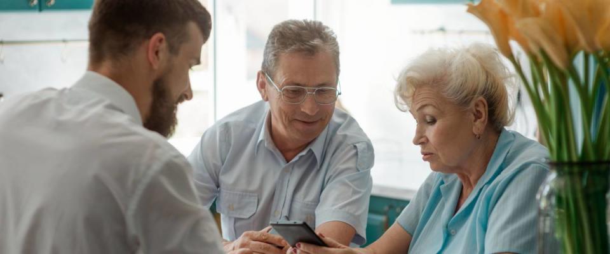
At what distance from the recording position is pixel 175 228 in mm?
1300

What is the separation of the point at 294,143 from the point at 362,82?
286 cm

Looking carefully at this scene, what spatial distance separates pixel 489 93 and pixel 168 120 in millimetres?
835

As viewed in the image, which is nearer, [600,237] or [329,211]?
[600,237]

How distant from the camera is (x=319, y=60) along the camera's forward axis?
2.24 m

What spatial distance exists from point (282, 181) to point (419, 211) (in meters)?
0.44

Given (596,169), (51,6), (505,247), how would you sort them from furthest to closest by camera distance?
(51,6) > (505,247) > (596,169)

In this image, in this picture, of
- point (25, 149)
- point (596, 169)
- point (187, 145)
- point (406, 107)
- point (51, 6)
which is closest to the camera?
point (596, 169)

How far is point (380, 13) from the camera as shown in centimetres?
499

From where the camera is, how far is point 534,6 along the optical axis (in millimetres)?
1149

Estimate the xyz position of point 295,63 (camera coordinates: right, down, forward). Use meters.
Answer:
(-0.03, -0.18, 2.24)

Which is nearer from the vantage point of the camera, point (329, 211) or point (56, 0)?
point (329, 211)

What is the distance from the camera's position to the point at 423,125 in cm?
202

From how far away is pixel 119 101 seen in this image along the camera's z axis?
1.38m

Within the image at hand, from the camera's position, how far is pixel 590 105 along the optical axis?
115cm

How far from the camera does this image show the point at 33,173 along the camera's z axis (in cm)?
128

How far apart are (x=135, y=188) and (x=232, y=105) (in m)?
3.76

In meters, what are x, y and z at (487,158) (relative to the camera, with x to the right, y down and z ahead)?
(0.46, 0.08, 1.94)

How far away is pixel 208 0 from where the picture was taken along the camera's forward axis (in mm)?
4730

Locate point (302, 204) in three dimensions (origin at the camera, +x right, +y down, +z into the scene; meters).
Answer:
(-0.01, 0.23, 2.31)

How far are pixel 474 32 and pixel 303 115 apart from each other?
239 cm

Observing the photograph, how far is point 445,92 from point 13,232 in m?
1.09

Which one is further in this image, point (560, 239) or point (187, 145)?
point (187, 145)
